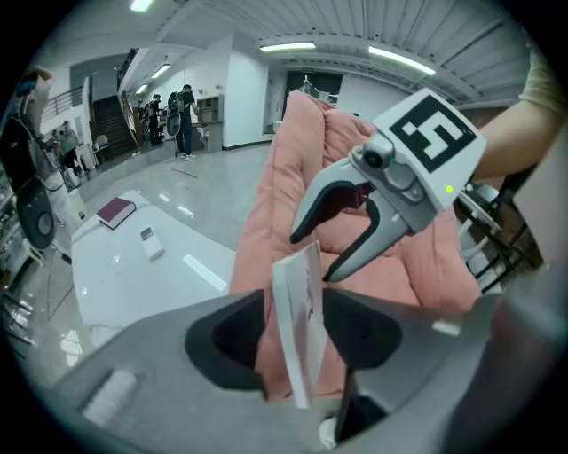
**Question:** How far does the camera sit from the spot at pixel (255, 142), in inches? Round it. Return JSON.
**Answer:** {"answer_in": 129}

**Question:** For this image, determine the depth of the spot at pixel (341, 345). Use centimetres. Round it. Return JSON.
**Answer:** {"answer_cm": 7}

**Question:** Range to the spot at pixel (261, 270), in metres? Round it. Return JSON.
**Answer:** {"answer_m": 0.18}

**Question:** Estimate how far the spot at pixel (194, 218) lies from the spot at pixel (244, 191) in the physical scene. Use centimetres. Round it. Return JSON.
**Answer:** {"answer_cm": 64}

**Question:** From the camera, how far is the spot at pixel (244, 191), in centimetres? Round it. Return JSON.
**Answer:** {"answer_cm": 151}

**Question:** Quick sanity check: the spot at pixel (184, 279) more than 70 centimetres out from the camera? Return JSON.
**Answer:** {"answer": false}

